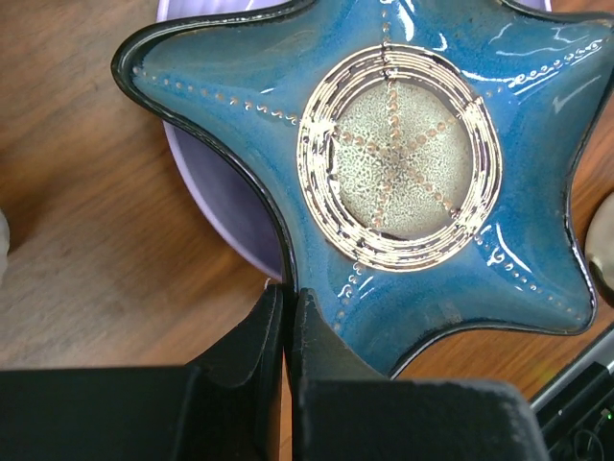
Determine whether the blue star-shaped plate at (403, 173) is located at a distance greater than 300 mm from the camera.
nope
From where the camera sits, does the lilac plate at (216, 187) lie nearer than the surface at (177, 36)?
nope
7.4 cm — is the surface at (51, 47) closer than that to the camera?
nope
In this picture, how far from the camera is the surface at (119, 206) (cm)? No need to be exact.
That's 17 cm.
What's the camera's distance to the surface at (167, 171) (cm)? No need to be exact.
Roughly 17 cm.
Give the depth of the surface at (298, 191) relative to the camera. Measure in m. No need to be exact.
It's about 0.16 m away.
